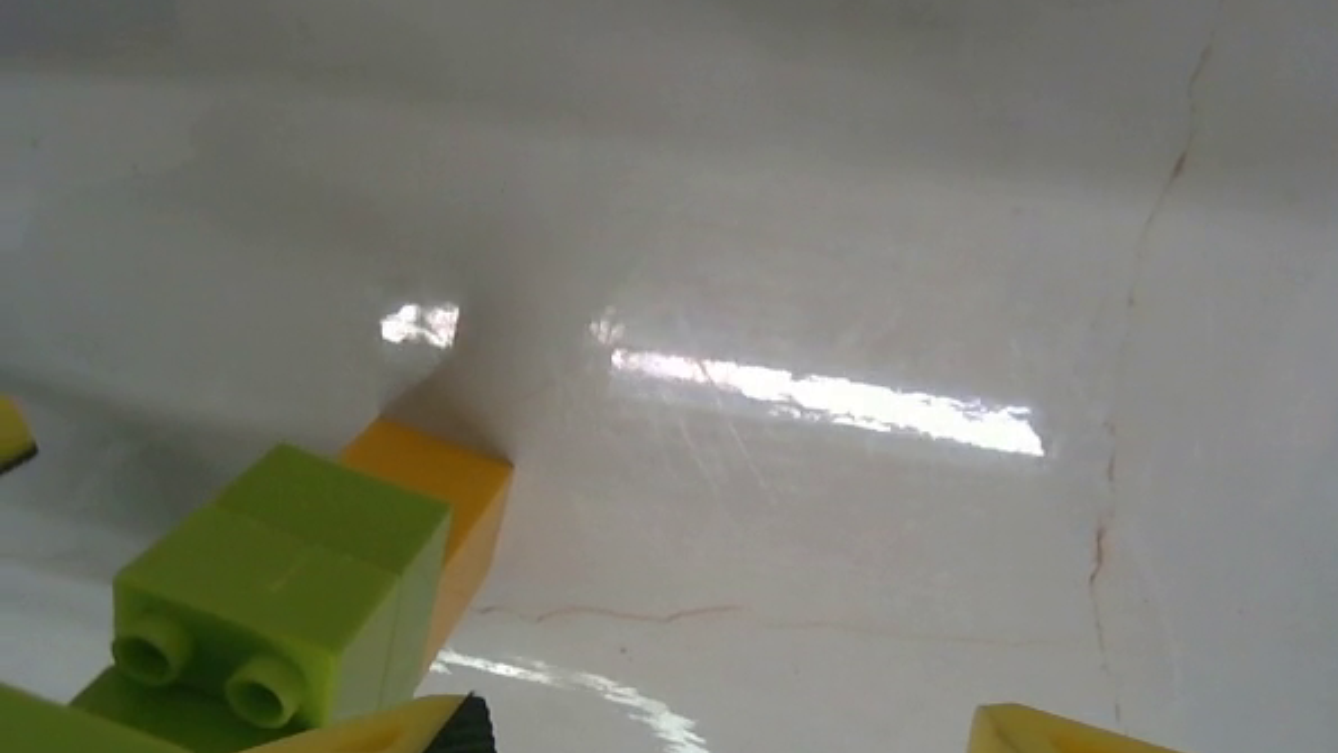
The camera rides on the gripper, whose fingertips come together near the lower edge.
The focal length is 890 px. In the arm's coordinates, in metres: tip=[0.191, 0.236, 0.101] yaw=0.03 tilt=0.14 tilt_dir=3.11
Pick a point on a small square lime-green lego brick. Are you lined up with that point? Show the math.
Small square lime-green lego brick: pixel (241, 592)
Where the gripper would land: (790, 395)
Gap right in the image ~ -0.073 m
Gap up in the image ~ -0.006 m
Image right, in the arm's axes = (cos(yaw), sin(yaw)) = (cos(0.03), sin(0.03)) = (1.000, 0.030)
Image up, in the arm's axes = (-sin(yaw), cos(yaw)) = (-0.030, 1.000)
Move = gap right * image right + gap up * image up = -0.073 * (1.000, 0.030) + (-0.006) * (-0.030, 1.000) = (-0.073, -0.008) m
Target = tip + move = (0.191, 0.236) + (-0.073, -0.008) = (0.118, 0.228) m
Distance to move = sqrt((-0.073)**2 + (-0.008)**2) = 0.073 m
Lined up (within 0.02 m)? 0.073 >= 0.02, so no
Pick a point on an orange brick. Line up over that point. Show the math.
Orange brick: pixel (396, 455)
Where the gripper would land: (790, 395)
Gap right in the image ~ -0.080 m
Gap up in the image ~ -0.016 m
Image right, in the arm's axes = (cos(yaw), sin(yaw)) = (cos(0.03), sin(0.03)) = (1.000, 0.030)
Image up, in the arm's axes = (-sin(yaw), cos(yaw)) = (-0.030, 1.000)
Move = gap right * image right + gap up * image up = -0.080 * (1.000, 0.030) + (-0.016) * (-0.030, 1.000) = (-0.080, -0.018) m
Target = tip + move = (0.191, 0.236) + (-0.080, -0.018) = (0.111, 0.218) m
Distance to move = sqrt((-0.080)**2 + (-0.018)**2) = 0.082 m
Lined up to begin with (within 0.02 m)? 0.082 >= 0.02, so no
